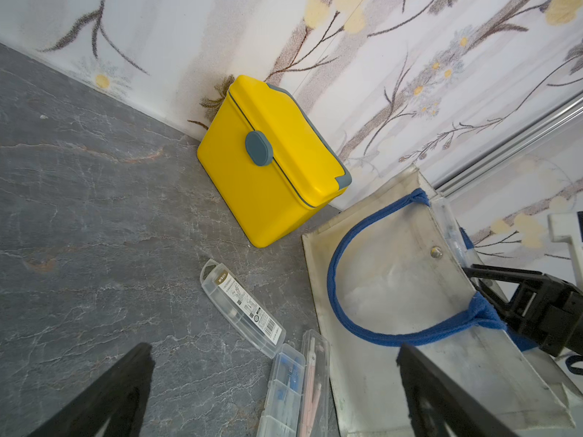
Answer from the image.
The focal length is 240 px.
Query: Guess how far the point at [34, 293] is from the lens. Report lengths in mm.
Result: 189mm.
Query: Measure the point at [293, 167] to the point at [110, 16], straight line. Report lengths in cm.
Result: 31.9cm.
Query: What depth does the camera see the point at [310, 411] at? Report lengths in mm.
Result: 303mm.
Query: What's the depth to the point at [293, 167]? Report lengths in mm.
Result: 319mm.
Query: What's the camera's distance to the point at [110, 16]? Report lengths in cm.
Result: 31.6cm.
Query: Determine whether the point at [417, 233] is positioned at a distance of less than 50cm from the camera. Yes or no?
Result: Yes.
